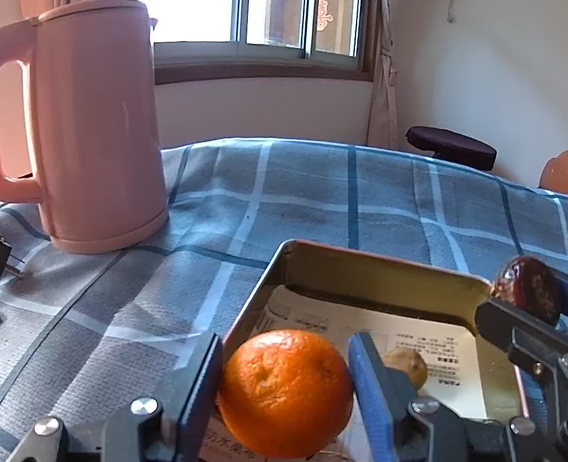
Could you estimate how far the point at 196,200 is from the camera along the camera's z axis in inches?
14.50

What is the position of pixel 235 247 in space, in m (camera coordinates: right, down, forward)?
(-0.042, 0.014, 0.294)

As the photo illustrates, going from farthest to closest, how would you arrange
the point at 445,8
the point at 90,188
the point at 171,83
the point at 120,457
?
the point at 445,8, the point at 171,83, the point at 90,188, the point at 120,457

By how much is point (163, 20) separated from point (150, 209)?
1.076 meters

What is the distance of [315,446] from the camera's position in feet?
0.304

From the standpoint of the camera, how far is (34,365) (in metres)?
0.158

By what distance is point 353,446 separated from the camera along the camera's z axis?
14.3 centimetres

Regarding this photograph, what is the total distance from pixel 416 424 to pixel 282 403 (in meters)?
0.041

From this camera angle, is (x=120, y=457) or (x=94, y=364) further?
(x=94, y=364)

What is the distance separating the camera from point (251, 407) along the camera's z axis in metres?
0.093

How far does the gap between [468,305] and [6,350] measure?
0.329 m

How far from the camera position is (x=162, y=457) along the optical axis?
60 mm

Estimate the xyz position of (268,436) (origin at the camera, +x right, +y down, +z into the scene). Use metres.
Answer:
(-0.005, 0.062, 0.090)

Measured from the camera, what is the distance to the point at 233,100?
131.0 cm

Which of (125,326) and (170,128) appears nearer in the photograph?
(125,326)

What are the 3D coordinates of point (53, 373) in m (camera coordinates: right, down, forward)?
(-0.140, 0.083, 0.156)

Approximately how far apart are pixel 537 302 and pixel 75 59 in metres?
0.340

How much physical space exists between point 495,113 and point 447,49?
0.569 m

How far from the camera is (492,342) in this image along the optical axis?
113 mm

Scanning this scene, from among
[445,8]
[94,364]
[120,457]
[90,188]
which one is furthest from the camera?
[445,8]

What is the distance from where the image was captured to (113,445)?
2.23 inches

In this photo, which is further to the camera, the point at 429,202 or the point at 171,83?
the point at 171,83

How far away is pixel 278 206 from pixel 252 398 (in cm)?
27.2
